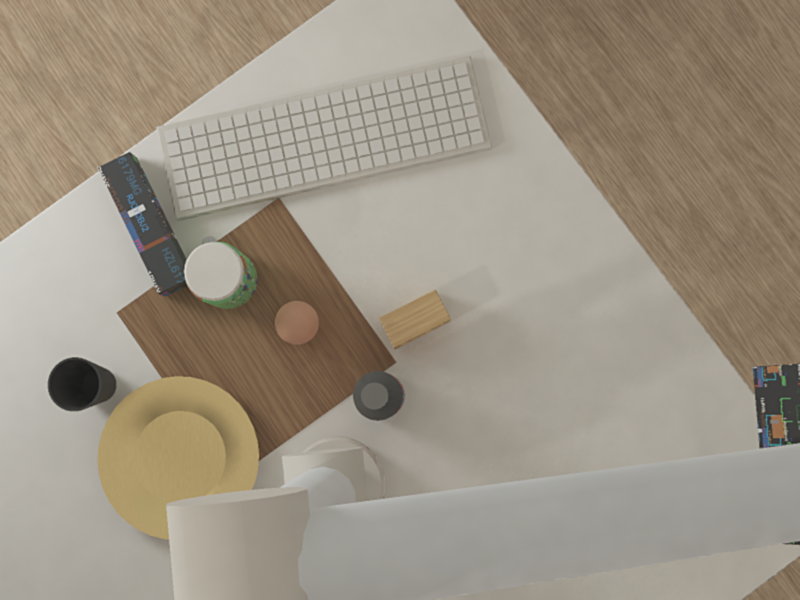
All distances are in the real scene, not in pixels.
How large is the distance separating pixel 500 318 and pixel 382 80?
35.6cm

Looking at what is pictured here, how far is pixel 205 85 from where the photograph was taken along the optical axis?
2469mm

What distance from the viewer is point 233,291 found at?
56.07 inches

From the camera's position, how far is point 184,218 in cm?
153.7

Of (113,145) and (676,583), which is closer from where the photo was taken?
(676,583)

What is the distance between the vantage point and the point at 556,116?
2445mm

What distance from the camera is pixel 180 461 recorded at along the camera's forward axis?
1.515 meters

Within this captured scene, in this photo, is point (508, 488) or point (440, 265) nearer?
point (508, 488)

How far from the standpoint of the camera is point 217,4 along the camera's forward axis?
2.483 meters

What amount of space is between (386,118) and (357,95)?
51 millimetres

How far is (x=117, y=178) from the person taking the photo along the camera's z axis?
4.954 feet

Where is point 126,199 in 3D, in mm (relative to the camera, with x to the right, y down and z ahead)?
(-360, -132, 1507)

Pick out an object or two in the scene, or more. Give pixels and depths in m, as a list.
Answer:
- bottle (378, 395): 1.289 m
- box (145, 222): 1.504 m

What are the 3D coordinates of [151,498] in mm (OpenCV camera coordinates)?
(-327, 261, 1510)

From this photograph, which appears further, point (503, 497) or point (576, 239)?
point (576, 239)

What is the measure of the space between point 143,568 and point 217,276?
407 mm

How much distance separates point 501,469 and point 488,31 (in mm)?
1247

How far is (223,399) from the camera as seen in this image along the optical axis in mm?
1510
